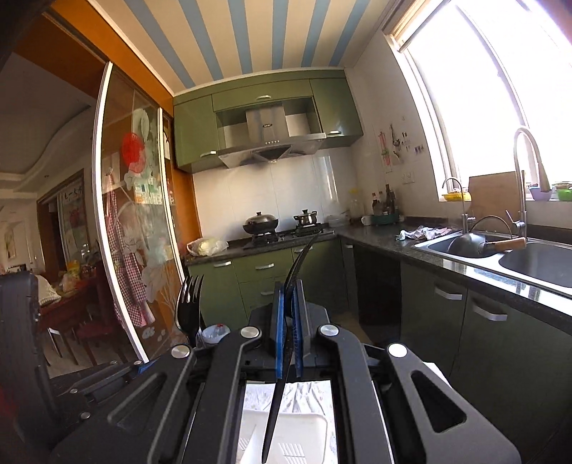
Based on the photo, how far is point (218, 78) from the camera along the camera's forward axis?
1.632 metres

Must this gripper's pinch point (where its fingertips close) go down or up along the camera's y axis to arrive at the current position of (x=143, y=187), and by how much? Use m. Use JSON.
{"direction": "up", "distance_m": 0.358}

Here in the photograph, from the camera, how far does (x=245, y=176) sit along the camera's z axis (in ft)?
7.162

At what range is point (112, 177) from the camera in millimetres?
893

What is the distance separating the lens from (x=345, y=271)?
1.715m

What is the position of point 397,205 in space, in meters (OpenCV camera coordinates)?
(0.946, -0.258, 1.667)

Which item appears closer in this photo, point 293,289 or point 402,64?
point 293,289

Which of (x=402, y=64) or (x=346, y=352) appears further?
(x=402, y=64)

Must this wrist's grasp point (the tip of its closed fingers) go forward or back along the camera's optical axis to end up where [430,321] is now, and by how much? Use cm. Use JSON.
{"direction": "forward", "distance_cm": 50.2}

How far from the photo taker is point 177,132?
1.728 metres

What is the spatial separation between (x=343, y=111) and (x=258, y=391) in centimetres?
214.5

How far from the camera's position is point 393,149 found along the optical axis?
4.979 ft

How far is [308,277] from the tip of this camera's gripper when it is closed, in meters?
1.661

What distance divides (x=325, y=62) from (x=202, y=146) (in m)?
1.441

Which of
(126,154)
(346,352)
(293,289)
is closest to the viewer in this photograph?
(346,352)

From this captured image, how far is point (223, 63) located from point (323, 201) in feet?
5.533

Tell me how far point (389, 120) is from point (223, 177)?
166.7 centimetres

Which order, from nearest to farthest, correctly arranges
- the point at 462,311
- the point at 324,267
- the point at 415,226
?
the point at 462,311, the point at 415,226, the point at 324,267

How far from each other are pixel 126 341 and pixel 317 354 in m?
1.886

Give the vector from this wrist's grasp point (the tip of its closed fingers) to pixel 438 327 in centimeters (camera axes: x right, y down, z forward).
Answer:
(53.8, 28.4, 45.2)

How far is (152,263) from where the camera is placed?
48.32 inches

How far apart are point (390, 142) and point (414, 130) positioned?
0.340 m

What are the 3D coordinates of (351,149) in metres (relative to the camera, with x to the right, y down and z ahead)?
(0.730, -0.933, 2.182)

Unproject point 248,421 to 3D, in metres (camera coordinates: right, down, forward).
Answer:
(-0.031, 0.167, 0.143)

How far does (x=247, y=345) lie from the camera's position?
0.073m

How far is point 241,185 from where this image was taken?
7.180 feet

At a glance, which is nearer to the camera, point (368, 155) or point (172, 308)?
point (172, 308)
